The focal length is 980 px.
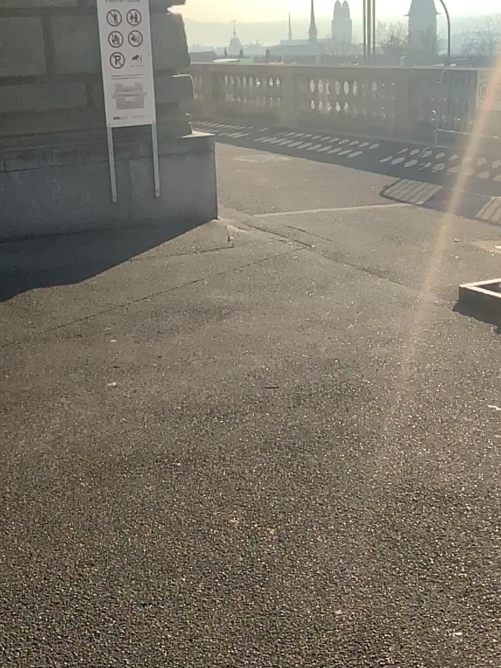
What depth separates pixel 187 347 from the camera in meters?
4.84

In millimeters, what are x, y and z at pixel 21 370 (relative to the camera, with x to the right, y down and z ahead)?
(-1069, 171, 4594)

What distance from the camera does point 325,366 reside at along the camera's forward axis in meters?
4.60

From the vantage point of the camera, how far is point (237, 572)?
2905mm

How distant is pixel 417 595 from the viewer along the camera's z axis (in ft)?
9.06

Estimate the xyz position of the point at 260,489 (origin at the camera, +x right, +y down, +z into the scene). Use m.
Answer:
(0.04, 0.53, 3.42)

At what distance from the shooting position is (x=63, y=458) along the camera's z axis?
3.68m

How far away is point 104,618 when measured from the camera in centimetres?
269

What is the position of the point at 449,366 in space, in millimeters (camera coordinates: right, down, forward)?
(915, 146, 4541)

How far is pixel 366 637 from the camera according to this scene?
2.58 metres

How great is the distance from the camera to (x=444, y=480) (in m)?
3.44

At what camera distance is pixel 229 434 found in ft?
12.7
